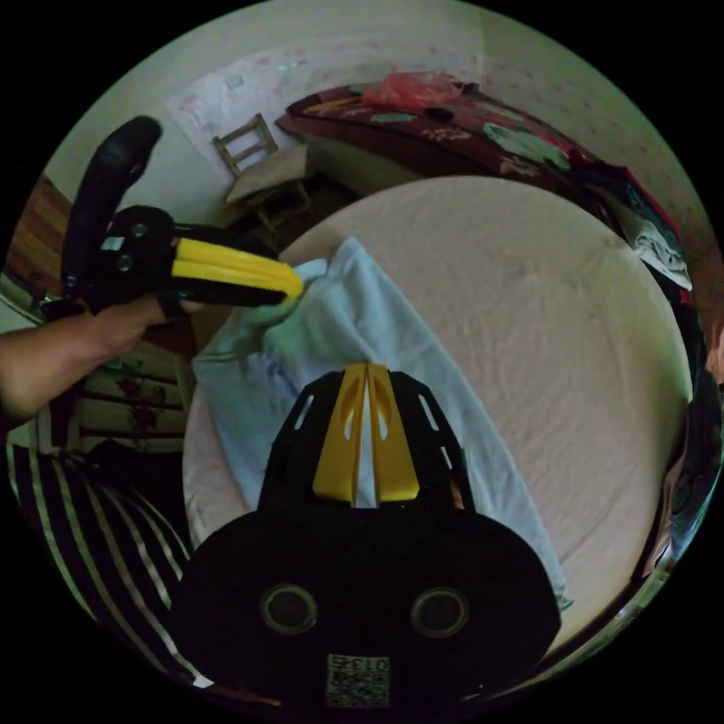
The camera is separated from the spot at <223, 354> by 8.4 in.
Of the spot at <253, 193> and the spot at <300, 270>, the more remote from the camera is the spot at <253, 193>.
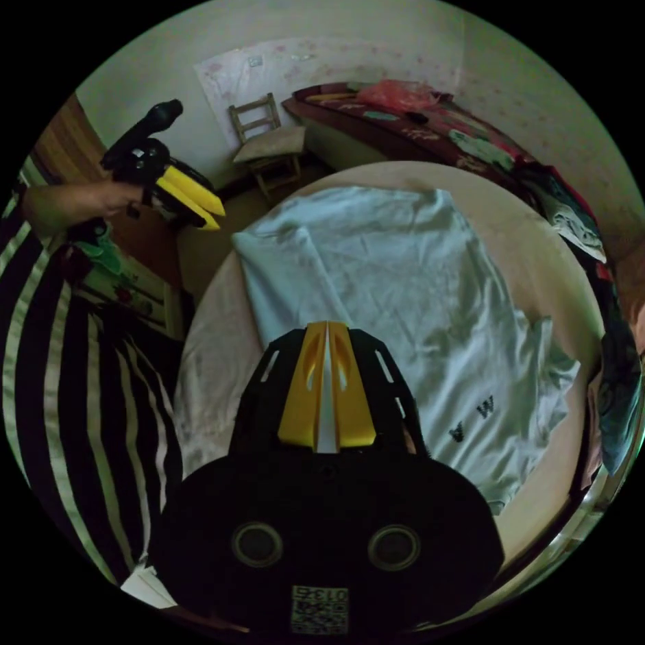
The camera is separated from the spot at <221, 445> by 8.0 in.
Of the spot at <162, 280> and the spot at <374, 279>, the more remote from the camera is the spot at <162, 280>.
